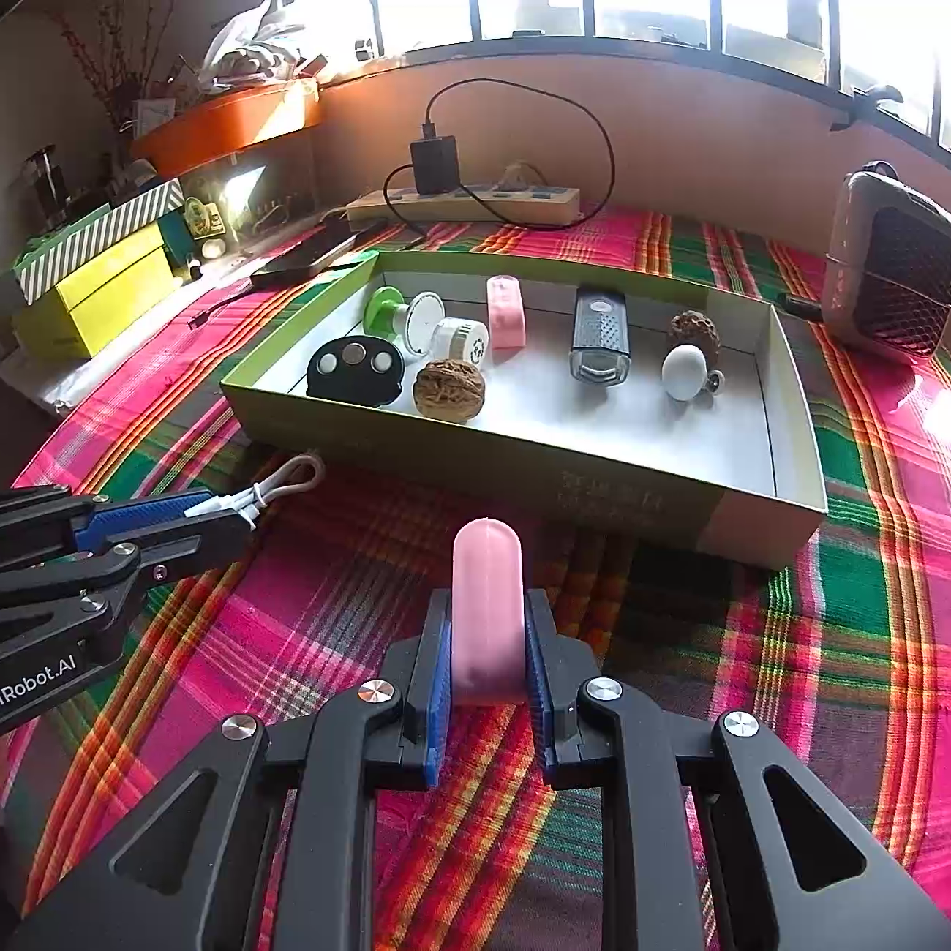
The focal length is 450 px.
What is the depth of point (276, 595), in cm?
14.7
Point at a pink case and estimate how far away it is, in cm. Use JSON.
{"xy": [504, 295], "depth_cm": 22.2}
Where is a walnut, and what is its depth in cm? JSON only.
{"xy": [450, 388], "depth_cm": 17.8}
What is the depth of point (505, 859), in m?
0.089
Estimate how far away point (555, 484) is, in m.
0.144
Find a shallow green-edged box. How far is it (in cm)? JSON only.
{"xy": [605, 464], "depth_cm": 12.9}
